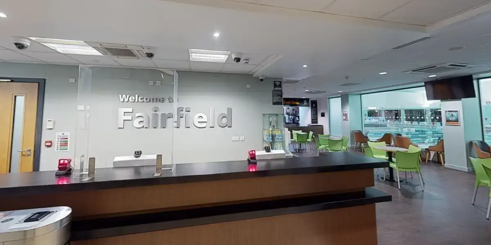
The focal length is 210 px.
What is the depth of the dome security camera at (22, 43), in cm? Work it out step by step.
Opposite edges: (13, 43), (30, 43)
Actual size ≈ 23.9 cm
Size in pixels = 30 - 13 = 17 px
Depth = focal length * actual size / size in pixels = 210 * 23.9 / 17 = 295.2 cm
